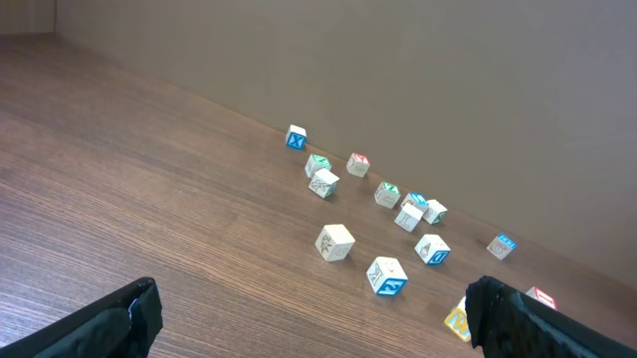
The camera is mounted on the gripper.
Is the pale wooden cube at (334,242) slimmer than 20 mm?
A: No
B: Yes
A: No
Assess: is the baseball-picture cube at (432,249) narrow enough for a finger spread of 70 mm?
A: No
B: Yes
B: Yes
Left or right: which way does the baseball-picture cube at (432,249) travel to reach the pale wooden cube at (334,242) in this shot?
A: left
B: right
A: left
